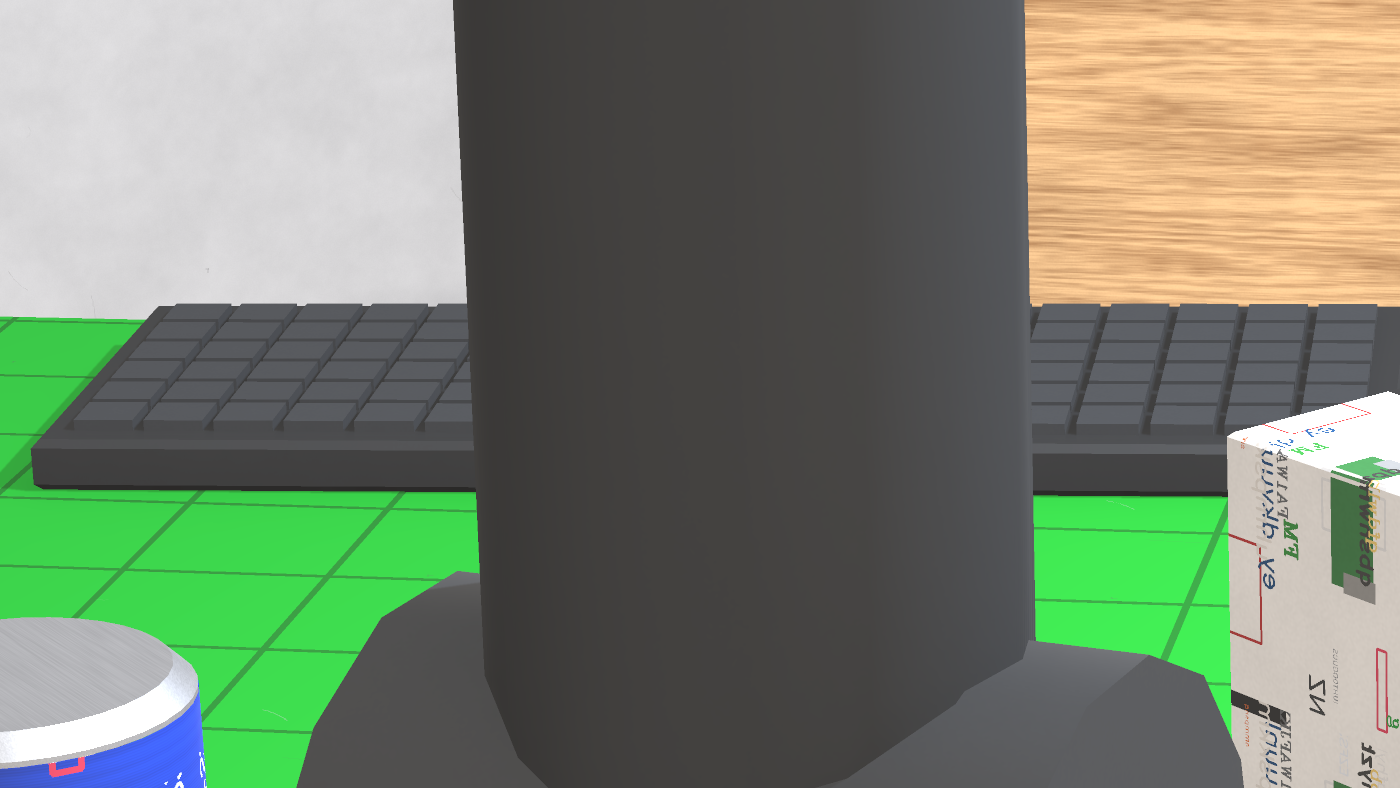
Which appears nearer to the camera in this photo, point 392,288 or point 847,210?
point 847,210

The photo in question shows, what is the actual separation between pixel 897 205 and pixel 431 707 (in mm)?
91

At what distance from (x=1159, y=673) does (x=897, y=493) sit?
0.047 meters

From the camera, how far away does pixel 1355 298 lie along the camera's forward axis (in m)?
2.163

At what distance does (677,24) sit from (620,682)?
7.9 cm

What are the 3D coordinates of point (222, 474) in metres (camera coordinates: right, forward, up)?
(-0.125, 1.406, -0.021)

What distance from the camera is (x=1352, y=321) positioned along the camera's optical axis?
145.5 centimetres

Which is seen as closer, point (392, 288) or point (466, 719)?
point (466, 719)

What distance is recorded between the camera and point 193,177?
12.912 ft

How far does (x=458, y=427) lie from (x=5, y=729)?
51.8cm

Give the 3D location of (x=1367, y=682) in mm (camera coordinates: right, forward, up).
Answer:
(108, 868, -47)

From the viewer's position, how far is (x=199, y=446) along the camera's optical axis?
55.33 inches

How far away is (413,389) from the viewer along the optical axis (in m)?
1.431

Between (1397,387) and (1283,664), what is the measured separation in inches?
20.78

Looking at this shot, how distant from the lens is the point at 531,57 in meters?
0.611

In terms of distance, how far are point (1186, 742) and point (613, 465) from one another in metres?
0.086

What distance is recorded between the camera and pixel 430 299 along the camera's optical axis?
159.95 inches

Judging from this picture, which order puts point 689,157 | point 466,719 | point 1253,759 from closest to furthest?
1. point 689,157
2. point 466,719
3. point 1253,759

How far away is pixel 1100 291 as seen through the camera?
7.182 ft

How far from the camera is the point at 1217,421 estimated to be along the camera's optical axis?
1382 millimetres

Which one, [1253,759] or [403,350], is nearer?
[1253,759]

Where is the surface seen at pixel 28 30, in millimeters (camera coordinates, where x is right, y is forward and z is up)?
(-482, 3840, 261)

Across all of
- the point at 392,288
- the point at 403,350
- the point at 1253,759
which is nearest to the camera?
the point at 1253,759
